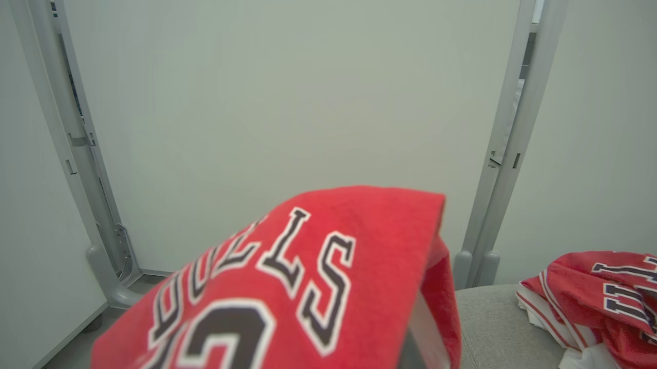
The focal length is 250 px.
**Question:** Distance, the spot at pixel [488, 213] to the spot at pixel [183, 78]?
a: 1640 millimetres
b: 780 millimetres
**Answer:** b

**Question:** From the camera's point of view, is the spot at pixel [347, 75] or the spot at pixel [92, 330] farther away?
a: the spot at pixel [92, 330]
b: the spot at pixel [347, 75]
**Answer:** a

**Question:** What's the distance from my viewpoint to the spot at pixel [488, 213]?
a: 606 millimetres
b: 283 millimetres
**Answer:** a

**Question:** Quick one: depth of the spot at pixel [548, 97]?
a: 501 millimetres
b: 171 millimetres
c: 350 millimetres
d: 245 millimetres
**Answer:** a

